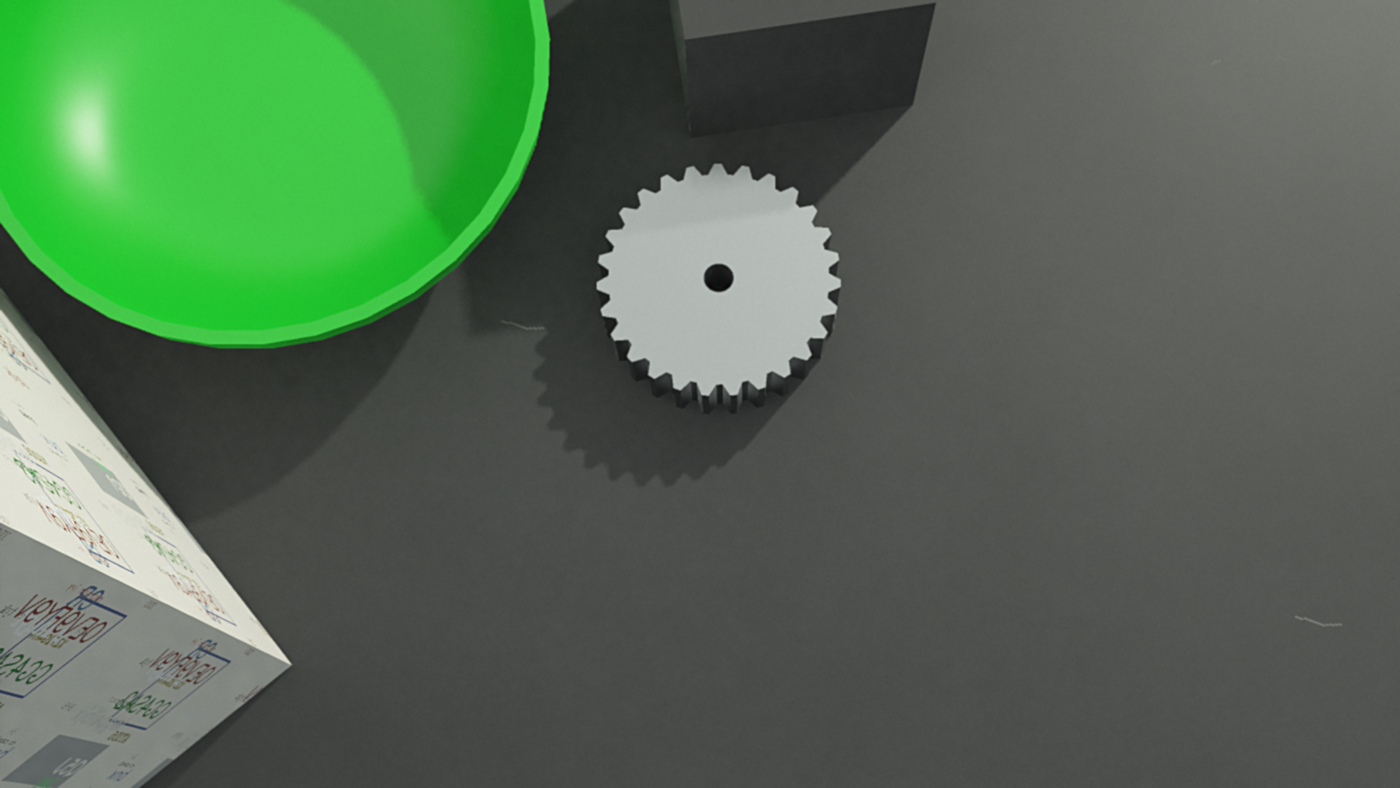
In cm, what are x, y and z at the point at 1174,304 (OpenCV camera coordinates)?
(10.8, -2.0, 42.4)

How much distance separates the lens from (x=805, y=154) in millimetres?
435

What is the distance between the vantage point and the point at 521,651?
0.407 meters

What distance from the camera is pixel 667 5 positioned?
446 mm

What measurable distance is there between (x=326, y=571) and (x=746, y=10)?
0.153 metres

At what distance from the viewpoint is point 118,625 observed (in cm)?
30.9

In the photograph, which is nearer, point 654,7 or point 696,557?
point 696,557

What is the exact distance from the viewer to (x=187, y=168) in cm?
43.3

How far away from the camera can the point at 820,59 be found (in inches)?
15.96

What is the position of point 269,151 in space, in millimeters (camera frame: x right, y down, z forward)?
(-100, -56, 434)

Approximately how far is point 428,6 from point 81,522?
0.181 m

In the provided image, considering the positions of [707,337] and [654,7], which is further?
[654,7]

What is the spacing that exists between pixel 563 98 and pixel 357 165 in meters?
0.051

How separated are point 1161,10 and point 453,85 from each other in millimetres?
168

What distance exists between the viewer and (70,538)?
0.925 ft

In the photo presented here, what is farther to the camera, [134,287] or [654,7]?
[654,7]

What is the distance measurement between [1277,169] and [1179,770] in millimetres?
140

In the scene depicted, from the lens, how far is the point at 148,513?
378 mm

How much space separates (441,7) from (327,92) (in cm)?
3.3

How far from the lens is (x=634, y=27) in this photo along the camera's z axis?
0.444 meters

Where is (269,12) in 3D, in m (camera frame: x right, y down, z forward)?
(-0.102, -0.091, 0.443)
